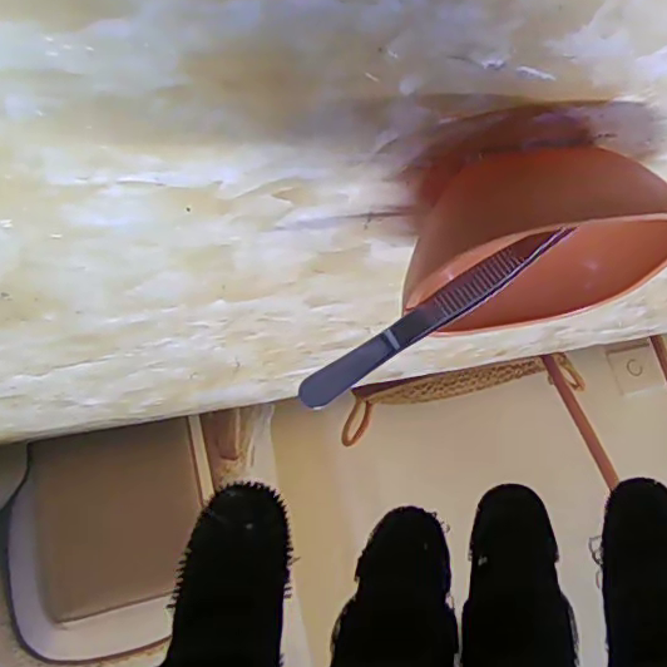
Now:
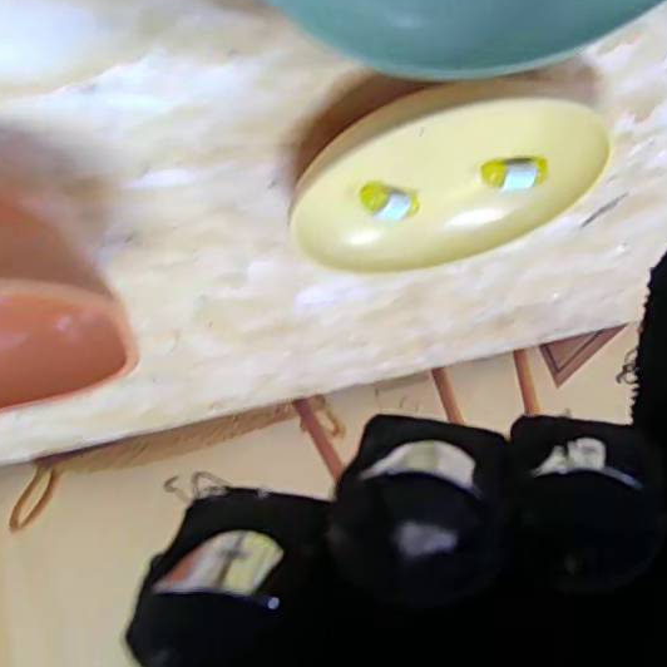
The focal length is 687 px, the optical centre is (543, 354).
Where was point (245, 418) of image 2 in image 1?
[506, 368]
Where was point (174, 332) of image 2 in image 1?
hidden
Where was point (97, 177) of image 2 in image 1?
[655, 149]
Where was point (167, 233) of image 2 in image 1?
hidden
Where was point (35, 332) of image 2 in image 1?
[571, 264]
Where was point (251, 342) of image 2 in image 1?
hidden
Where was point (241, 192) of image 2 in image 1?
out of view
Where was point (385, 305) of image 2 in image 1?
out of view
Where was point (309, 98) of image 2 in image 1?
out of view
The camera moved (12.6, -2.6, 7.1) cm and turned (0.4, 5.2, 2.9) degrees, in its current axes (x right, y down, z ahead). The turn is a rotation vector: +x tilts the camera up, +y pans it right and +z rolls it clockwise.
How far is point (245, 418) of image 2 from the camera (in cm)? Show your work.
In image 1: (506, 368)
Lens distortion: small
With the camera's turn undone = (506, 368) rotated by (-0.4, -5.2, -2.9) degrees = (444, 376)
Parallax in x = 444 − 245 = 199 px
Pixels from centre = 444 − 543 = -99 px
Depth = (focal length × move right − pixels from centre × move ahead) / parallax = (687 × 12.6 − (-99) × 7.1) / 199 = (8656.2 − (-702.9)) / 199 = 9359.1 / 199 = 47.0 cm
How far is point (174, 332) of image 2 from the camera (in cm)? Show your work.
In image 1: hidden, so can't triangulate
Depth ≈ 28.1 cm
